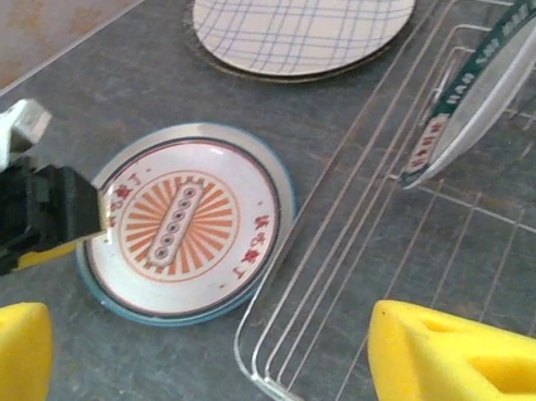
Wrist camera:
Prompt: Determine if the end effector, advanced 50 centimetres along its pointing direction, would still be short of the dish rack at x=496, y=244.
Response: No

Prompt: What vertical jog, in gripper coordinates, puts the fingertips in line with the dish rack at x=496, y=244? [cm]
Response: For the arm to point straight at the dish rack at x=496, y=244, its up/down shift in the tool frame is 17.2 centimetres down.

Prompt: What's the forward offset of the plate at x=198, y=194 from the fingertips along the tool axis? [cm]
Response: Looking down the gripper's axis, the fingertips are behind the plate at x=198, y=194 by 32.3 centimetres.

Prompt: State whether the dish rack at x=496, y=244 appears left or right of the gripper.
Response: In the photo, the dish rack at x=496, y=244 is found to the right of the gripper.

